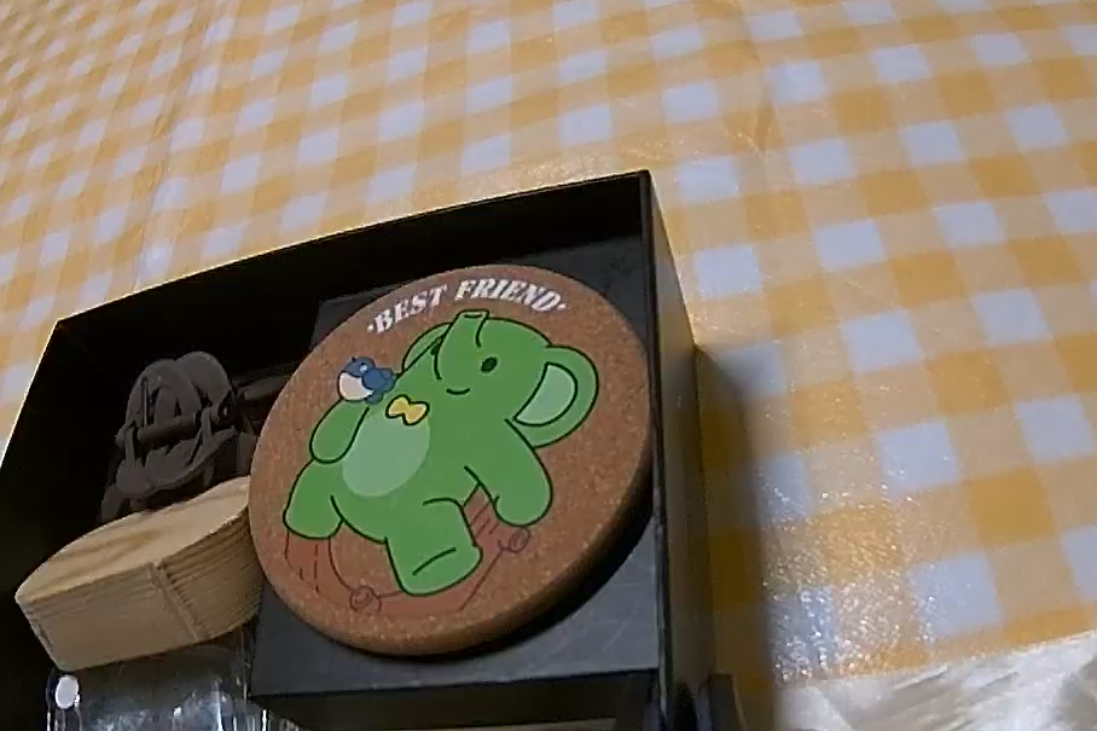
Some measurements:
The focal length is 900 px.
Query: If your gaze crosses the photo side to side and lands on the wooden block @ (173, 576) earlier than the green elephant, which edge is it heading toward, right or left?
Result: Right.
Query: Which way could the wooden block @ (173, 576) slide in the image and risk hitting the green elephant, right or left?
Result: Right.
